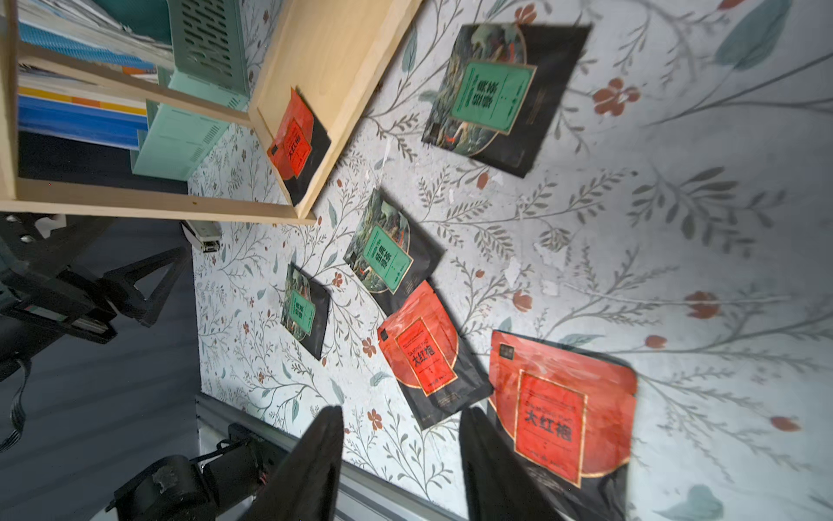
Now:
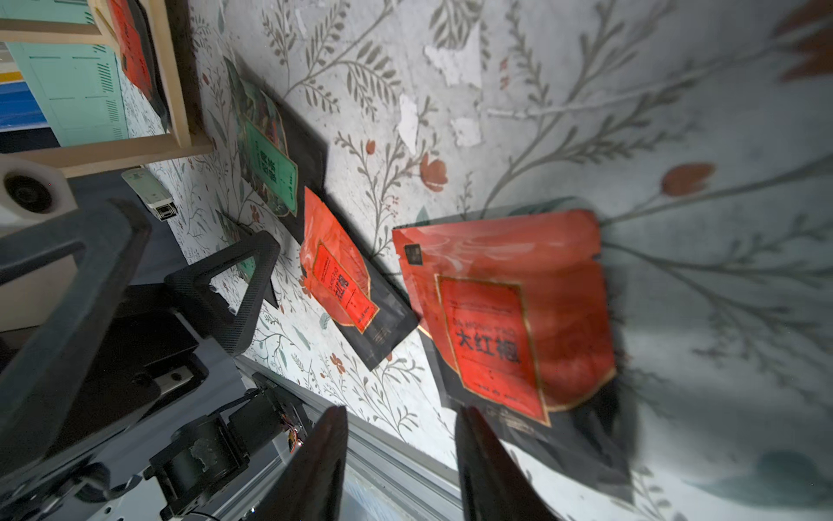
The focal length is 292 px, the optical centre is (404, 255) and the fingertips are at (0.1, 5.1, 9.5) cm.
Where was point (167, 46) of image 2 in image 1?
[332, 162]
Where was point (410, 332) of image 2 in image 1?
[480, 400]
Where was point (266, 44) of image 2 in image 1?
[416, 192]
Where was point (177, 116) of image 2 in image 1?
[309, 199]
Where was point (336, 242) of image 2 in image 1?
[435, 322]
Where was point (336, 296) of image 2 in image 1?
[414, 361]
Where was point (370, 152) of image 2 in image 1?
[478, 276]
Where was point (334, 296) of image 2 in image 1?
[410, 361]
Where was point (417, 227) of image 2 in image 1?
[516, 337]
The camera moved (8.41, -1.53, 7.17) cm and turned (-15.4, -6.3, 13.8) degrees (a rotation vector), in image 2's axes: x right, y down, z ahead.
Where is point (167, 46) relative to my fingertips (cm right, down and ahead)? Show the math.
In image 1: (332, 162)
Lens distortion: small
Corrected for the turn = (332, 162) rotated by (15.4, 6.3, -13.8) degrees = (327, 89)
Shift in x = 327 − 167 = 160 px
Pixels from centre = 327 − 404 = -77 px
Depth = (focal length × move right − pixels from centre × move ahead) ÷ shift = (292 × 8.41 − (-77) × 7.17) ÷ 160 = (2455.72 − (-552.09)) ÷ 160 = 3007.81 ÷ 160 = 18.8 cm
Right of the camera ≈ -15.3 cm
Down from the camera ≈ -12.5 cm
From the fingertips = (right, down, depth) − fingertips = (-15.3, -12.5, 18.8) − (0.1, 5.1, 9.5) = (-15.4, -17.6, 9.3) cm
Would closing now pinch that exact spot? no
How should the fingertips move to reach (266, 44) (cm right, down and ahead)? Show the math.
In image 1: (416, 192)
Lens distortion: small
Corrected for the turn = (416, 192) rotated by (15.4, 6.3, -13.8) degrees = (424, 97)
Shift in x = 424 − 266 = 158 px
Pixels from centre = 424 − 404 = 20 px
Depth = (focal length × move right − pixels from centre × move ahead) ÷ shift = (292 × 8.41 − 20 × 7.17) ÷ 158 = (2455.72 − 143.4) ÷ 158 = 2312.32 ÷ 158 = 14.6 cm
Right of the camera ≈ -6.9 cm
Down from the camera ≈ -9.8 cm
From the fingertips = (right, down, depth) − fingertips = (-6.9, -9.8, 14.6) − (0.1, 5.1, 9.5) = (-7.0, -14.9, 5.1) cm
Would closing now pinch that exact spot? no
